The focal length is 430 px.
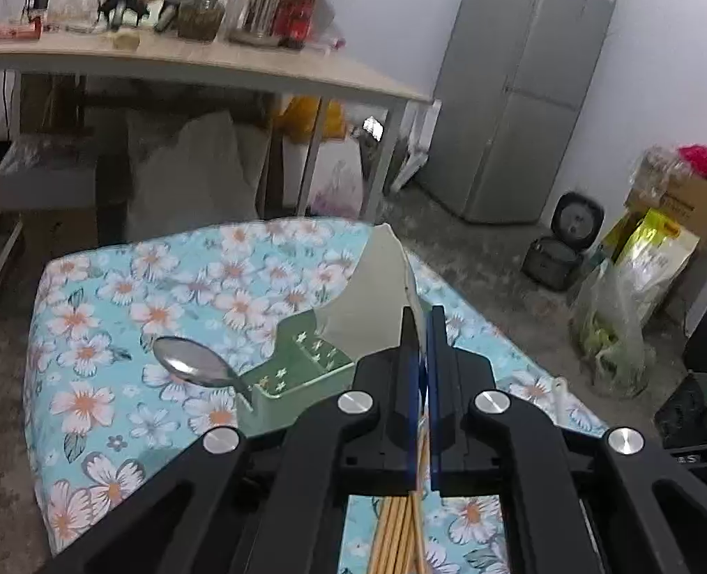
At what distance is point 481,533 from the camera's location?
0.33m

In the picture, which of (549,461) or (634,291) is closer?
(549,461)

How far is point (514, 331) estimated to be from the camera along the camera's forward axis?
1.46 meters

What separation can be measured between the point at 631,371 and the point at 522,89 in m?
1.38

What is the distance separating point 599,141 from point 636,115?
273 mm

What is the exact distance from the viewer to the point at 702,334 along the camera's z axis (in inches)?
52.26

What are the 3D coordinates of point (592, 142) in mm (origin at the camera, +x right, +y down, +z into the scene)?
(1333, -788, 2034)

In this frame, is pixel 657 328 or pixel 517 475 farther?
pixel 657 328

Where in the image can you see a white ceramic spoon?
[375, 287]

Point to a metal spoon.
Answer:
[189,361]

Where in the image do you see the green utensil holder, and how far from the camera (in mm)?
[299,374], 289 mm

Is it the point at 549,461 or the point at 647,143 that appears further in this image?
the point at 647,143

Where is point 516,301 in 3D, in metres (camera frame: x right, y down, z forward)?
(0.647, 0.072, 1.636)

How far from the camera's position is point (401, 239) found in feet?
6.14

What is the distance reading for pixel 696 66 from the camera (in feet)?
4.49

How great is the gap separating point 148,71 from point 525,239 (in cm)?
201.3

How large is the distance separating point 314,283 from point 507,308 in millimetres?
1182

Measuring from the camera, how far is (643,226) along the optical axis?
1.46 m

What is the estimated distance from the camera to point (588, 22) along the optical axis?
1.63 meters

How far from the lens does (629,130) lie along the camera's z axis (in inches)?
70.83
